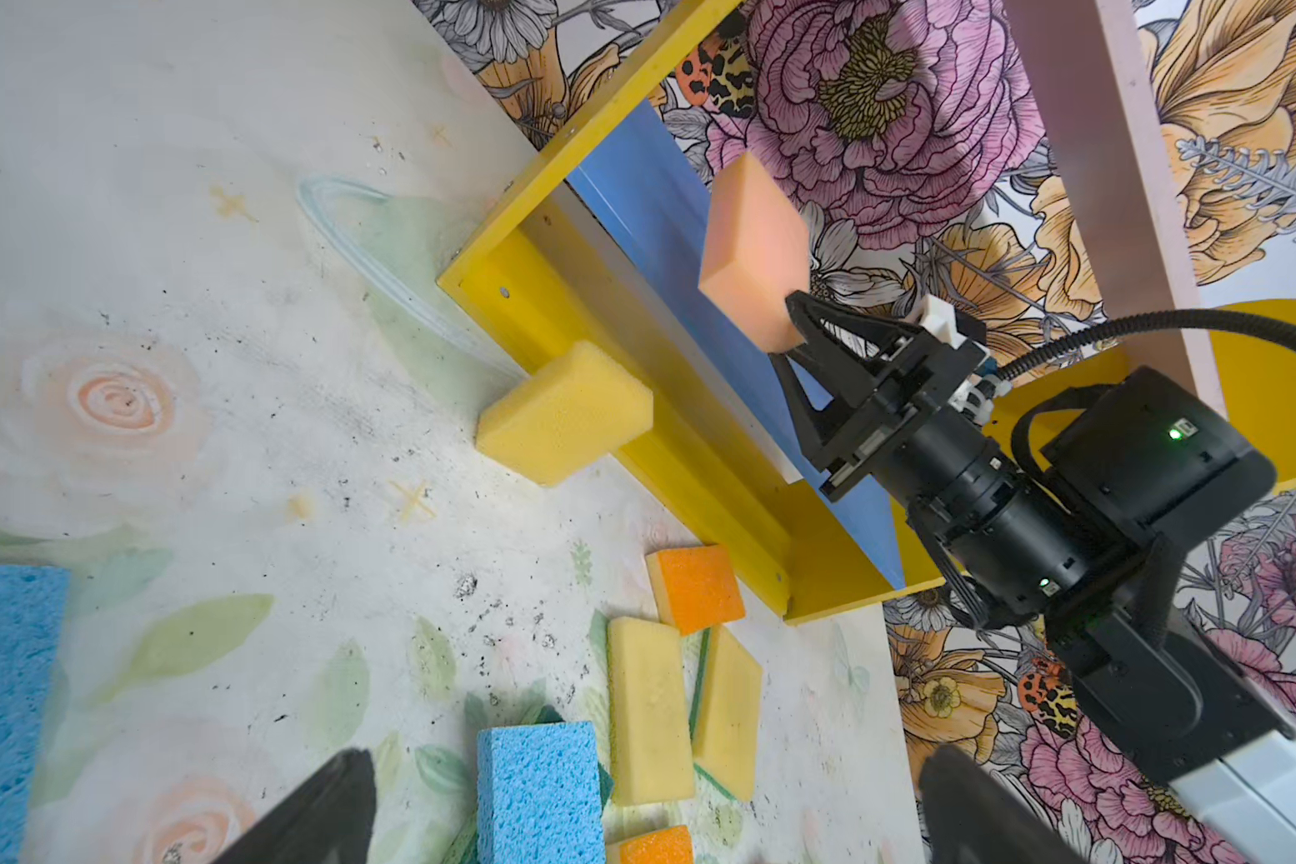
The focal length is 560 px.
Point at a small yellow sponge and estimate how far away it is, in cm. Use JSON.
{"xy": [580, 407], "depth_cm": 35.5}
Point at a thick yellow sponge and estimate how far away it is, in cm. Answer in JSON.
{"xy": [652, 754], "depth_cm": 39.8}
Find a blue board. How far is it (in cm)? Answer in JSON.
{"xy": [635, 181], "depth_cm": 41.1}
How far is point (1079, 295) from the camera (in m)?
0.690
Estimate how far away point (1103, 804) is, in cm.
71.3
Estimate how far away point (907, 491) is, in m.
0.313
